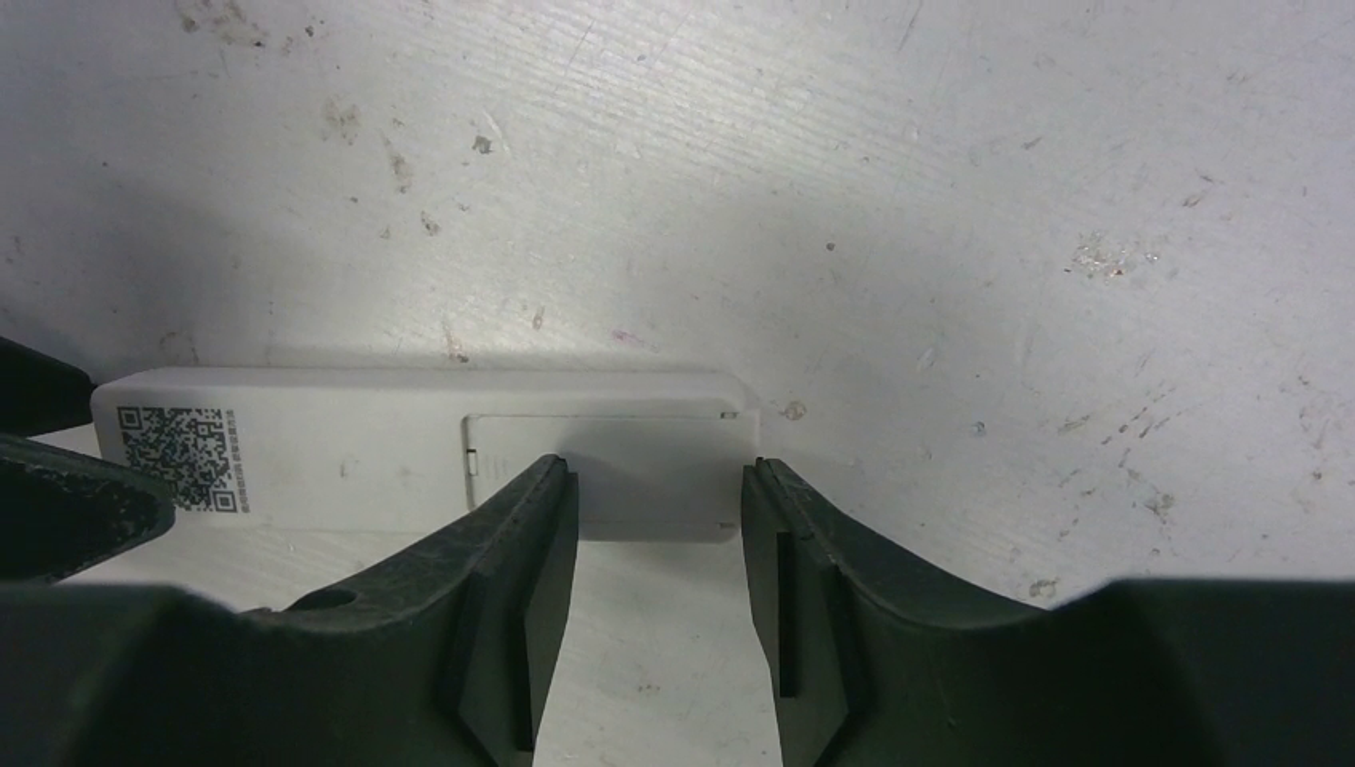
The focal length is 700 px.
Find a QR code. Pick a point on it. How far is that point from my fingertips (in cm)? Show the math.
Where the fingertips would meet: at (658, 467), depth ≈ 14.9 cm
QR code: at (181, 440), depth ≈ 15.6 cm
Ahead = object depth - fingertip depth = 15.6 - 14.9 = 0.7 cm
Right of the fingertips ≈ -10.9 cm
Down from the fingertips ≈ -0.5 cm
Total distance = √(ahead² + right² + down²) = √(0.7² + (-10.9)² + (-0.5)²) = 10.9 cm
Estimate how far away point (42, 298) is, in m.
0.173
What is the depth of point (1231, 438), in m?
0.159
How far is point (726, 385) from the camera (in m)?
0.152
